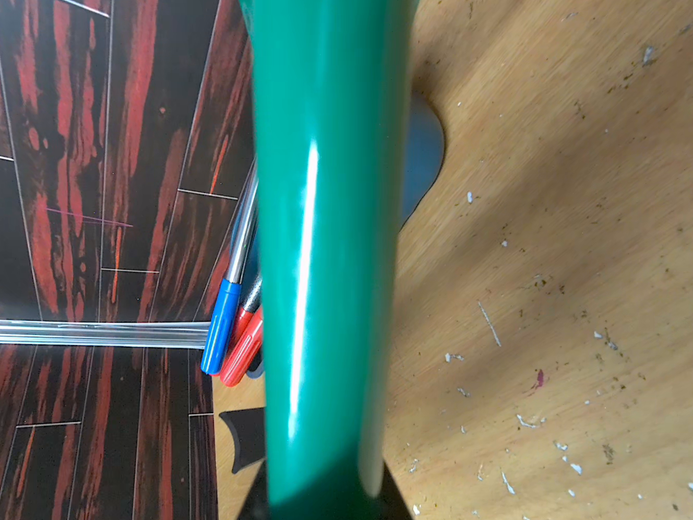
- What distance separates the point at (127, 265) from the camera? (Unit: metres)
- 0.695 m
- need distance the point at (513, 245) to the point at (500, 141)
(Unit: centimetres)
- 7.0 cm
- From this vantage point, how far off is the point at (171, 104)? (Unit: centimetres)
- 49.0 cm
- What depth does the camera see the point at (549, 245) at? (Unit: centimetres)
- 22.2 cm
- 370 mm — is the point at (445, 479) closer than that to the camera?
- yes
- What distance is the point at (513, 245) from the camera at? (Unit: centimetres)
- 24.0 cm
